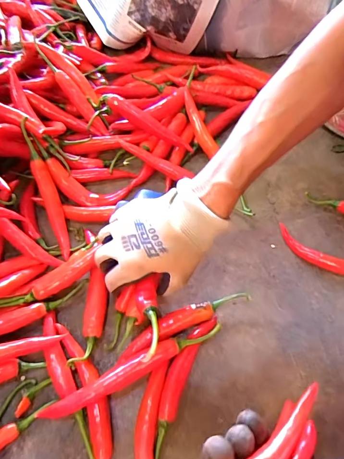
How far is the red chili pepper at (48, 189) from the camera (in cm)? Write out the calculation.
Endpoints: (22, 120), (70, 252)
Real size ≈ 17.1 cm
Size in the image = √((70 - 22)² + (252 - 120)²) = 140 px
Focal length ≈ 340 px
Distance from the camera = focal length × real size / size in the image = 340 × 17.1 / 140 = 41.5 cm
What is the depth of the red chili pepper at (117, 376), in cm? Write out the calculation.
Endpoints: (55, 418), (218, 324)
Real size ≈ 18.1 cm
Size in the image = √((218 - 55)² + (418 - 324)²) = 188 px
Distance from the camera = focal length × real size / size in the image = 340 × 18.1 / 188 = 32.7 cm
